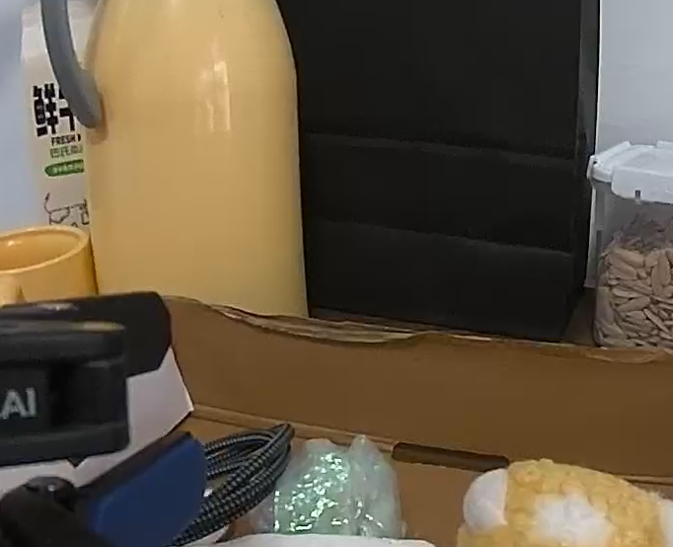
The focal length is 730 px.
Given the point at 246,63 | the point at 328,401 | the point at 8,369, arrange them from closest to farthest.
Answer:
1. the point at 8,369
2. the point at 328,401
3. the point at 246,63

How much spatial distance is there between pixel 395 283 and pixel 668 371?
24.9 cm

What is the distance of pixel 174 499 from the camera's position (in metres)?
0.121

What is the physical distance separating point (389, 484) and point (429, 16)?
1.024 feet

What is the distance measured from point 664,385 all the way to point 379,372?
135 mm

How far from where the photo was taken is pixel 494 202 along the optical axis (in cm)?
47.4

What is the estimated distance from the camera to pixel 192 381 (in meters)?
0.399

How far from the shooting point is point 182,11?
38.7 cm

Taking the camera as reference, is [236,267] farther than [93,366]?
Yes

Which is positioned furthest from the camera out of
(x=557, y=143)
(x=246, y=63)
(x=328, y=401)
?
(x=557, y=143)

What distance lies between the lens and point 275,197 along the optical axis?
44.0 cm

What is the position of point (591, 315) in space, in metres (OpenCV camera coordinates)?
(0.180, 0.030, 0.497)

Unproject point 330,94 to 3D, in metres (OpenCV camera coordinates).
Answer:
(-0.006, -0.127, 0.513)

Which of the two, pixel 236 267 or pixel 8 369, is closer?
pixel 8 369

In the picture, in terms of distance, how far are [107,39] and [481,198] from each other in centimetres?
25.8

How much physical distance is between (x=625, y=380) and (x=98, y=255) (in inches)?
12.66

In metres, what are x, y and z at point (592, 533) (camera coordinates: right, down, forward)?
(0.063, 0.066, 0.169)

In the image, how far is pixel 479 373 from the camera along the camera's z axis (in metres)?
0.335

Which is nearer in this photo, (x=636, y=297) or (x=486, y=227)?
(x=636, y=297)

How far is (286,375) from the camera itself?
375 mm

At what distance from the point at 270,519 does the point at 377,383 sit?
115 mm

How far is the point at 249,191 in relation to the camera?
425mm

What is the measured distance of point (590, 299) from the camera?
506 mm
